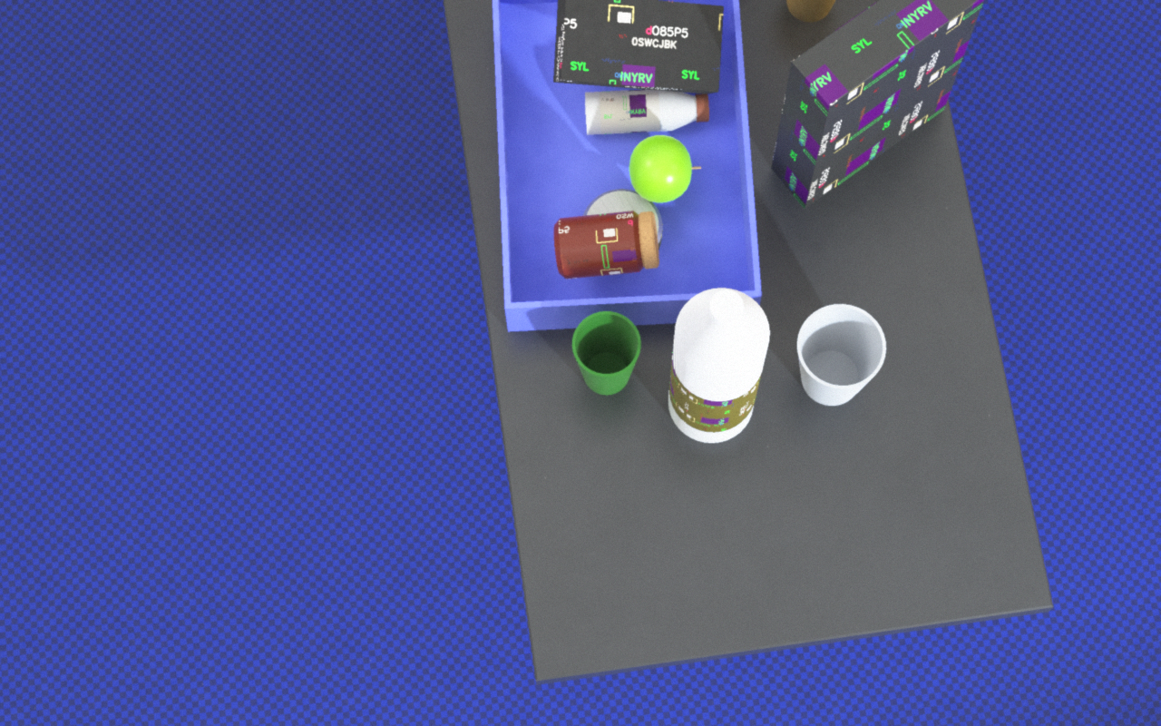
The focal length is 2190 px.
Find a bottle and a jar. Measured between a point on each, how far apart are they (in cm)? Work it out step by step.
Bottle: at (717, 364), depth ≈ 201.1 cm
Jar: at (606, 244), depth ≈ 220.3 cm
Difference across the image ≈ 15.6 cm
Depth difference = 220.3 - 201.1 = 19.2 cm
Straight-line distance = √(difference across the image² + depth difference²) = √(15.6² + 19.2²) = 24.7 cm
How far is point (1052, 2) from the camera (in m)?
3.047
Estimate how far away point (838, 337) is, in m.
2.237
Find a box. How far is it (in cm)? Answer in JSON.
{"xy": [868, 89], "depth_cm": 209.8}
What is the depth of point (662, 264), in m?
2.299
